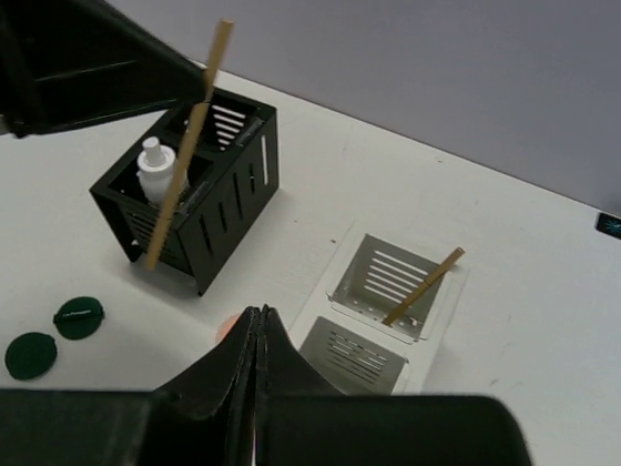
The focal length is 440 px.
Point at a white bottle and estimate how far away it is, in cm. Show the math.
Location: (158, 158)
Opposite edges: (147, 197), (160, 145)
Apparent size = √((160 − 147)² + (197 − 145)²) = 54 px
Real size ≈ 5.1 cm
Distance from the camera = focal length × real size ÷ apparent size = 440 × 5.1 ÷ 54 = 41.6 cm
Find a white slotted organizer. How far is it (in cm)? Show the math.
Location: (366, 356)
Opposite edges: (317, 284), (441, 337)
Apparent size = √((441 − 317)² + (337 − 284)²) = 135 px
Real size ≈ 10.4 cm
Distance from the camera = focal length × real size ÷ apparent size = 440 × 10.4 ÷ 135 = 33.9 cm
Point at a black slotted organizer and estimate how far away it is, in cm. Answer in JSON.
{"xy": [233, 171], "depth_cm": 44.4}
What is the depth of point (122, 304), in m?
0.50
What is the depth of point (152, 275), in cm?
51.8
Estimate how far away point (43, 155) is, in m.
0.63
